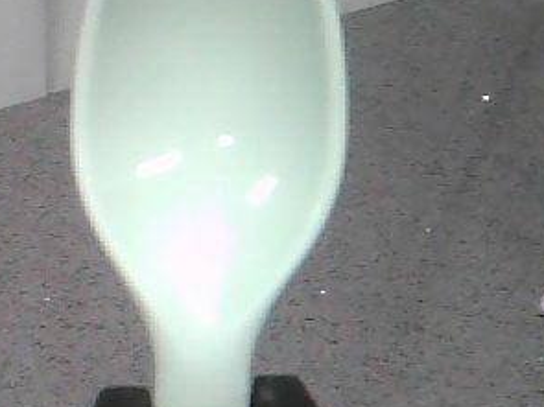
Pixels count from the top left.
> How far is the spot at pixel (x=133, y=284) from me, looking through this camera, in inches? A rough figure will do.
5 inches
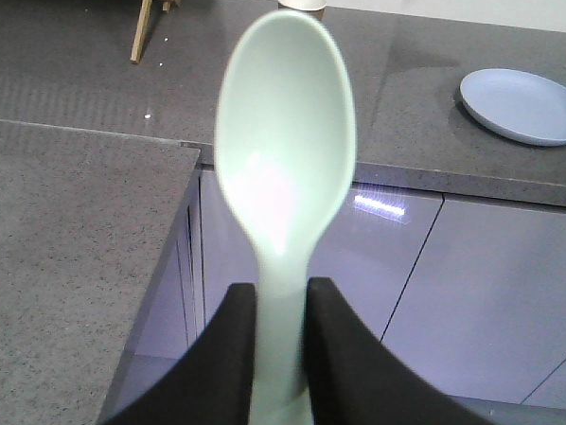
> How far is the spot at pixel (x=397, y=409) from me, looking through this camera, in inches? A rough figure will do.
3 inches
